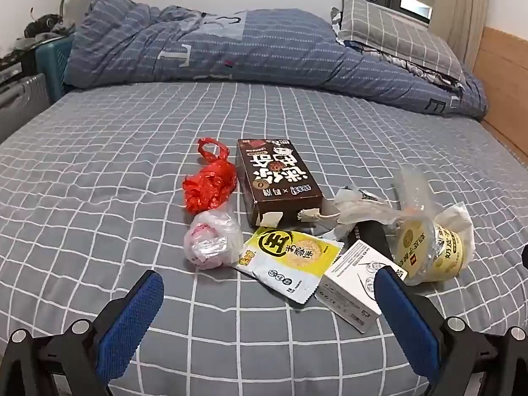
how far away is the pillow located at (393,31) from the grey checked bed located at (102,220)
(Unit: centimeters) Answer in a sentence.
Measured point to point, the grey checked bed located at (102,220) and the pillow located at (393,31) are 123.2 cm apart.
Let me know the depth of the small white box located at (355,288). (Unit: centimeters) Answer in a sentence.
Looking through the camera, the small white box located at (355,288) is about 22.6 cm away.
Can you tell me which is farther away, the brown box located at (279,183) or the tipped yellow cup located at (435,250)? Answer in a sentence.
Of the brown box located at (279,183) and the tipped yellow cup located at (435,250), the one with the larger depth is the brown box.
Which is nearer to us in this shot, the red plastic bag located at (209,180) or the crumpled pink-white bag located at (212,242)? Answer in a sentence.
Comparing the red plastic bag located at (209,180) and the crumpled pink-white bag located at (212,242), the smaller distance from the camera belongs to the crumpled pink-white bag.
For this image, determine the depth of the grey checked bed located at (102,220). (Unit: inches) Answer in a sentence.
Along the camera's viewing axis, the grey checked bed located at (102,220) is 11.9 in out.
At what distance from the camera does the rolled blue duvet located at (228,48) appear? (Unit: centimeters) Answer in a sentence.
The rolled blue duvet located at (228,48) appears at a camera distance of 79.2 cm.
